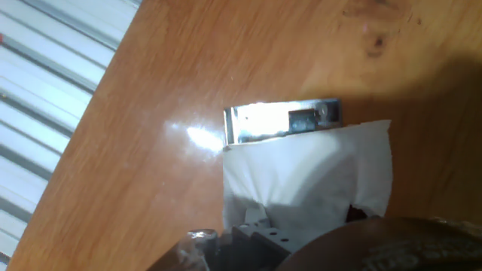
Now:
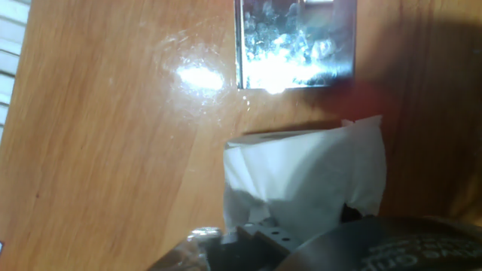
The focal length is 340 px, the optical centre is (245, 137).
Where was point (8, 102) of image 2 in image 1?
out of view
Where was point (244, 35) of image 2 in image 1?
out of view
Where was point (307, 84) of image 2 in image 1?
out of view
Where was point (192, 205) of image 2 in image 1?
out of view
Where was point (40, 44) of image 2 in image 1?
[27, 260]
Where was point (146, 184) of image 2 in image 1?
out of view
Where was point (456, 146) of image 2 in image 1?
out of view
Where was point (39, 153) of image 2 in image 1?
out of view
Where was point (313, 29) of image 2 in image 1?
out of view
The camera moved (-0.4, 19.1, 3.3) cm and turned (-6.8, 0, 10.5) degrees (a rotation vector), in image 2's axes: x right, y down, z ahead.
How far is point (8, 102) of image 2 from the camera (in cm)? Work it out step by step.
Same point in image 1: out of view, so can't triangulate
Depth: about 30.4 cm
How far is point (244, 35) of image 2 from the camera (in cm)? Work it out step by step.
Same point in image 1: out of view, so can't triangulate
Depth: about 29.1 cm
